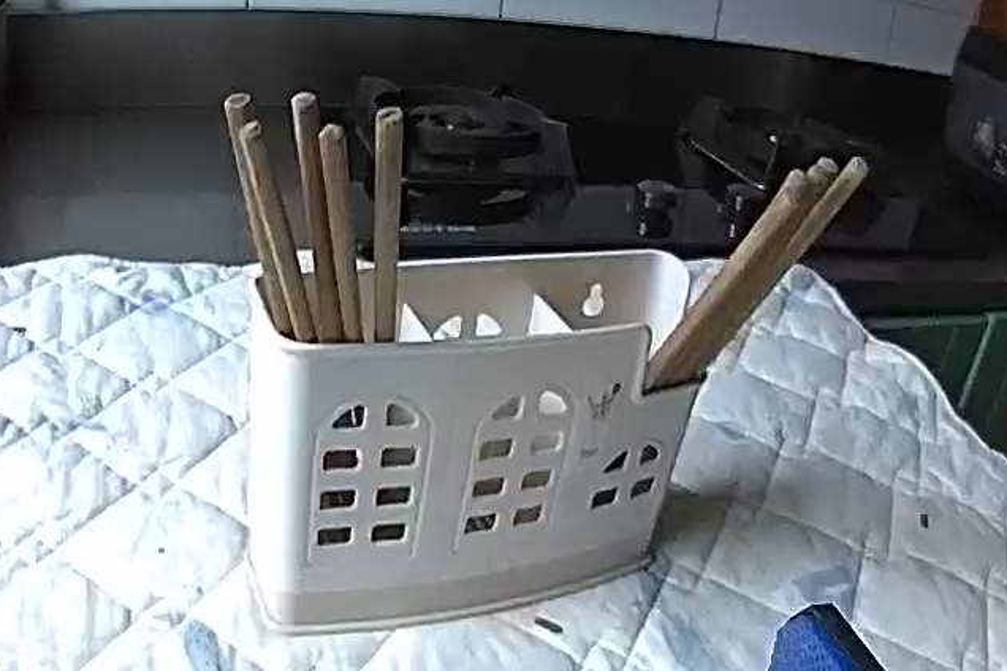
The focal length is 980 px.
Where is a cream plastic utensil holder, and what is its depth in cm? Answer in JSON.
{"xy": [490, 462], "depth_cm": 38.2}
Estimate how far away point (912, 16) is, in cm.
132.4
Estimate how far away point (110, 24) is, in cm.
110.0
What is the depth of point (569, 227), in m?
0.916
